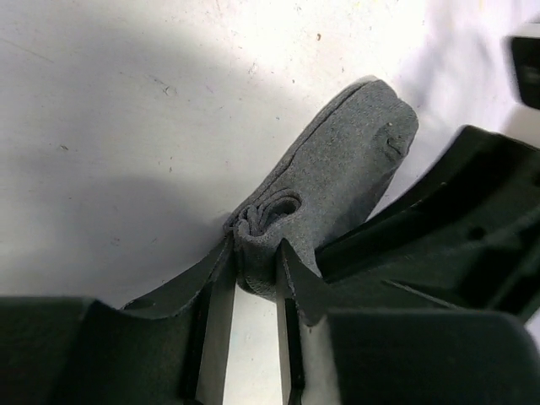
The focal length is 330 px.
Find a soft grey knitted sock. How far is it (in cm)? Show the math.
Pixel: (323, 189)
Edge pixels: (240, 285), (399, 100)
Span in the image = sqrt((399 - 240)**2 + (285 - 100)**2) = 244 px
Actual span ~ 13.7 cm
Depth = focal length * actual span / span in the image = 330 * 13.7 / 244 = 18.5 cm
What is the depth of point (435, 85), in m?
0.241
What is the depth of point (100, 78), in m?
0.093
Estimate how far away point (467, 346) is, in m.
0.032
